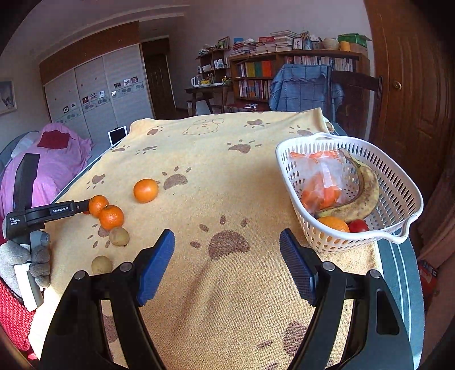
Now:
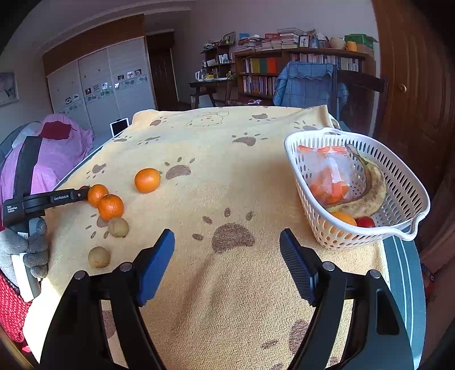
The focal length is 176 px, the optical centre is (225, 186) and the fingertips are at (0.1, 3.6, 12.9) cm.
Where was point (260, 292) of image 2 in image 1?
[255, 295]
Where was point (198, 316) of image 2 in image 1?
[197, 319]
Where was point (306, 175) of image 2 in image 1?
[299, 180]
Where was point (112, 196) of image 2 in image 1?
[112, 207]
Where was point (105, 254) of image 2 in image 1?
[108, 263]
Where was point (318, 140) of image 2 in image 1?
[310, 146]
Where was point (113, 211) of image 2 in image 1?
[114, 221]
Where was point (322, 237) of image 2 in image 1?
[314, 242]
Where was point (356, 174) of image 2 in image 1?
[350, 176]
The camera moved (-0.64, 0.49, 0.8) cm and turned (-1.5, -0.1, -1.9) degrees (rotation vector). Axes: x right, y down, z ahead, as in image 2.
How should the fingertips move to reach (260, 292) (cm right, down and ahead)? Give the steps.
In image 1: (255, 295)
Lens distortion: too large to triangulate
Depth by eye ≈ 13.1 cm
Right of the camera ≈ 3.1 cm
Down from the camera ≈ 9.2 cm
From the fingertips = (right, down, depth) - fingertips = (3.1, 9.2, 13.1) - (0.1, 3.6, 12.9) = (3.0, 5.6, 0.2) cm
Between the fingers? no
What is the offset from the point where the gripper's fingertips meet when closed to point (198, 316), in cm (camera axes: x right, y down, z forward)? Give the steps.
In image 1: (197, 319)
Lens distortion: too large to triangulate
Depth by eye ≈ 11.7 cm
Right of the camera ≈ -2.2 cm
Down from the camera ≈ 10.9 cm
From the fingertips = (right, down, depth) - fingertips = (-2.2, 10.9, 11.7) - (0.1, 3.6, 12.9) = (-2.3, 7.3, -1.2) cm
Between the fingers? no
